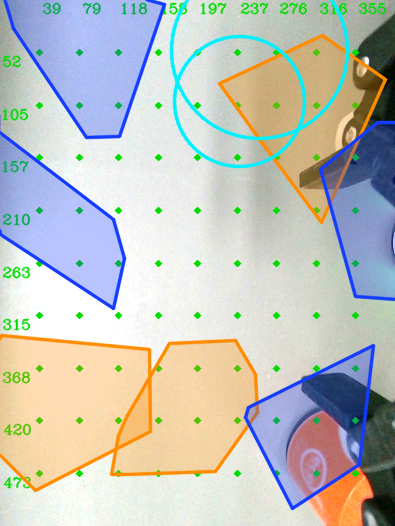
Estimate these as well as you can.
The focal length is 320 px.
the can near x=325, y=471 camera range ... 540 millimeters
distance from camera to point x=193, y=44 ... 542 millimeters
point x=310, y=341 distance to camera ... 641 millimeters
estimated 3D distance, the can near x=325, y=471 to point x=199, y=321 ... 333 millimeters
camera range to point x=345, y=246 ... 641 millimeters
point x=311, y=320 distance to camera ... 637 millimeters
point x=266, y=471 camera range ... 643 millimeters
